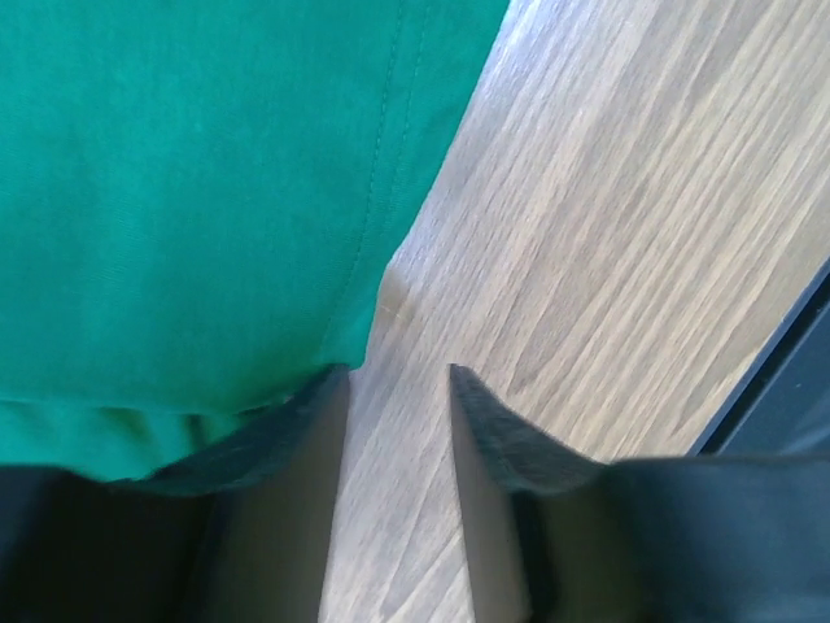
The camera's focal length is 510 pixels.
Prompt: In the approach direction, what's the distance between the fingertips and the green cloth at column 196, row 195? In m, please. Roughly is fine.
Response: 0.01 metres

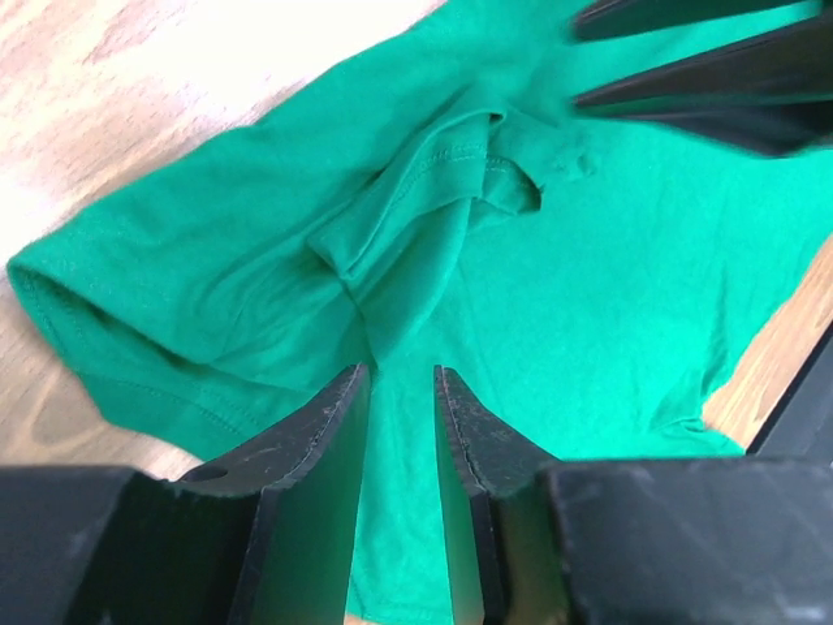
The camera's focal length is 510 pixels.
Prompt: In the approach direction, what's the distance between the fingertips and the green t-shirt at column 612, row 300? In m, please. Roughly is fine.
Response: 0.12 metres

